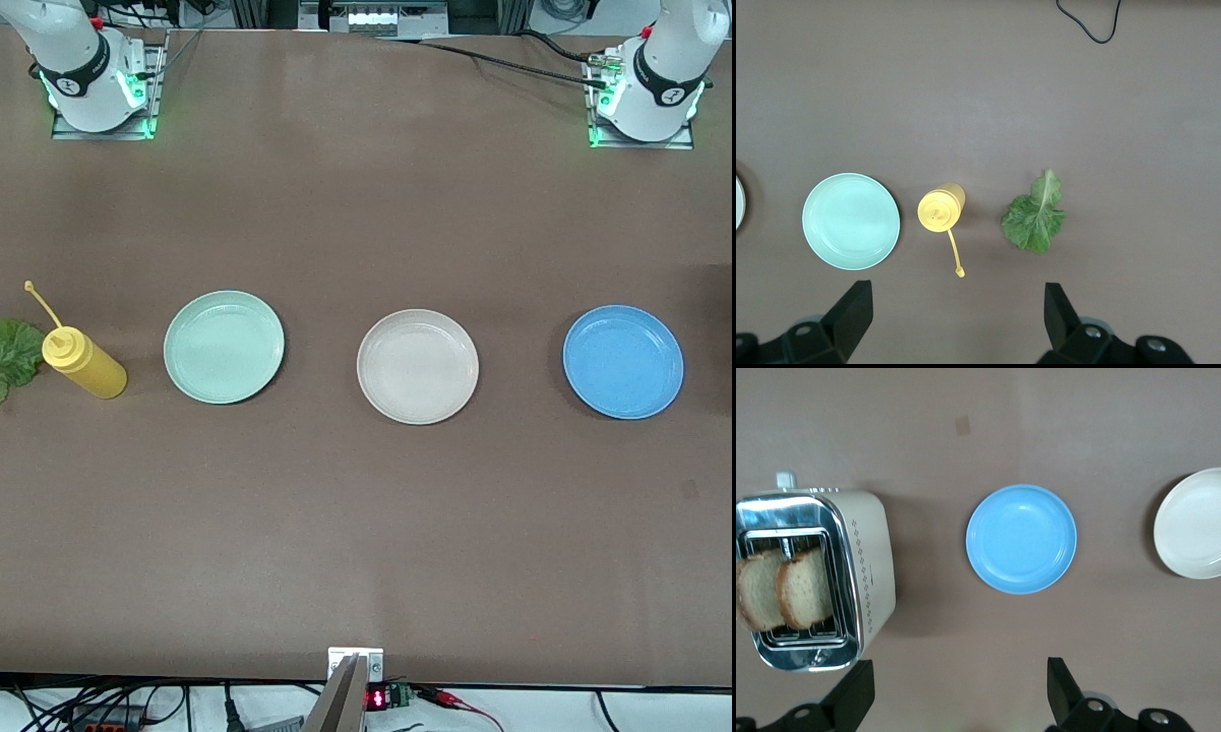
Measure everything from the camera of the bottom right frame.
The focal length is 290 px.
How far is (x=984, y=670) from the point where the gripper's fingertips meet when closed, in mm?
486

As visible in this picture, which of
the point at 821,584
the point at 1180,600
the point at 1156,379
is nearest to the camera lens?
the point at 821,584

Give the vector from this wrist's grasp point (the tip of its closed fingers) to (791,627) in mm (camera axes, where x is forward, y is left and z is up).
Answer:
(202, 229, -31)

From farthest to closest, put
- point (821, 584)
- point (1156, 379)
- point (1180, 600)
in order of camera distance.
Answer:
point (1180, 600), point (1156, 379), point (821, 584)

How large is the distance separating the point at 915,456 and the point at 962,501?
11.4 cm

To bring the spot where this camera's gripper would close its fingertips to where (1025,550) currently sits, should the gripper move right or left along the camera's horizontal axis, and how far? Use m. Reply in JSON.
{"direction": "right", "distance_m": 0.093}

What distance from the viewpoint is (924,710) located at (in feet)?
2.094

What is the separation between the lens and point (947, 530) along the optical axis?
1.802ft

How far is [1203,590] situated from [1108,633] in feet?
0.660

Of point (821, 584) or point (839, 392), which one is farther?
point (839, 392)

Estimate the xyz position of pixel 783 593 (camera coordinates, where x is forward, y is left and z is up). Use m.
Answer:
(0.344, 0.233, -0.048)

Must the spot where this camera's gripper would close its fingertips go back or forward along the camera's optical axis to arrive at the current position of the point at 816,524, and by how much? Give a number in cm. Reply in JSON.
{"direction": "forward", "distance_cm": 20.0}

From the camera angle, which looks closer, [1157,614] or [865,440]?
[865,440]

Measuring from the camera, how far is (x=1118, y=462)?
0.520 metres

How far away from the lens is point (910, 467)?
0.525m

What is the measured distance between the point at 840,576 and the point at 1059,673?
337 mm

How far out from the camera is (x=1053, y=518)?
532 millimetres

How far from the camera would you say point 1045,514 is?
532 mm

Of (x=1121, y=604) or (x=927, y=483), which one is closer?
(x=927, y=483)

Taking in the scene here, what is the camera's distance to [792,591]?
1.154ft

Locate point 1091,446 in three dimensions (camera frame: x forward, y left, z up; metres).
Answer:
(0.515, -0.195, 0.187)

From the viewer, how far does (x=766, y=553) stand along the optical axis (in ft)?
1.224

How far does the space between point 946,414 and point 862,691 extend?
18.81 inches

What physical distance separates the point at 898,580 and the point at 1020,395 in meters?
0.403

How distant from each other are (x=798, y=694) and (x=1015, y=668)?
473 mm

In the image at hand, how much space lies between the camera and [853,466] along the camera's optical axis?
525 millimetres

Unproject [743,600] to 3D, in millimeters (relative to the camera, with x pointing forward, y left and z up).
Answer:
(343, 281, -56)
